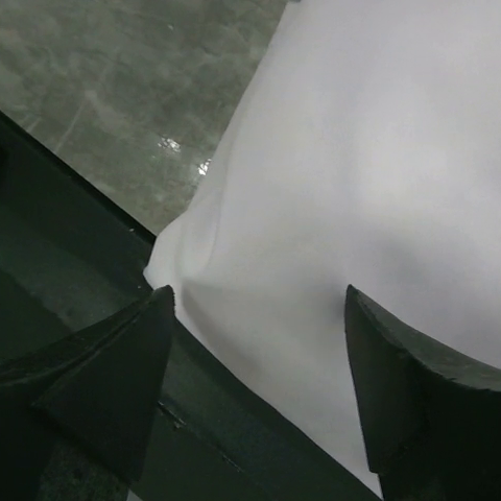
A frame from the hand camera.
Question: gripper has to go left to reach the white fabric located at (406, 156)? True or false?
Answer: false

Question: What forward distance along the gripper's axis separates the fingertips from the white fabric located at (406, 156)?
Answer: 4 cm

